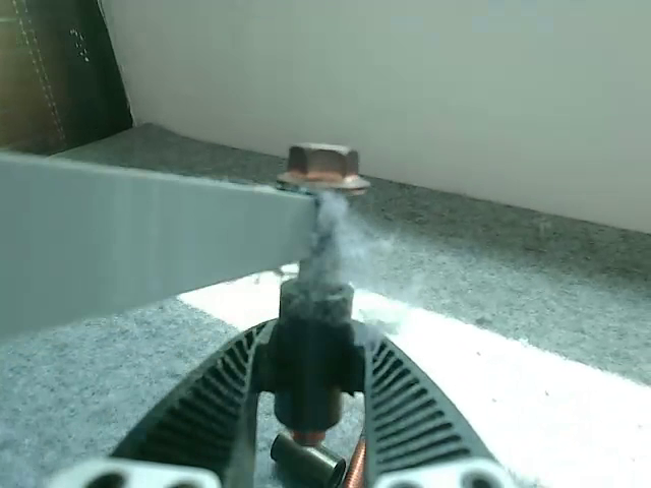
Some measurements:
### Distance from camera: which is greater, the point at [319, 165] or the point at [566, 370]?
point at [566, 370]

### Which is closer to where the photo was taken from, the point at [19, 464] or the bolt at [321, 166]?
bolt at [321, 166]

### What's the camera depth reading for the point at [468, 133] (millimetres)? Number only.
435

